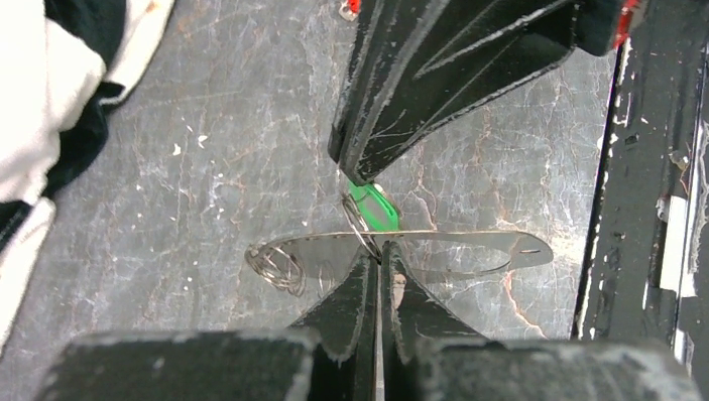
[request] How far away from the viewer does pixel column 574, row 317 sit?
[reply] roughly 29.7 cm
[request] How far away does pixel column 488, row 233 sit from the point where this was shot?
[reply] roughly 32.2 cm
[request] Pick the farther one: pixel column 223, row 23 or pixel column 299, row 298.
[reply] pixel column 223, row 23
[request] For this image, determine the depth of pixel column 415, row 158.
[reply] roughly 35.2 cm
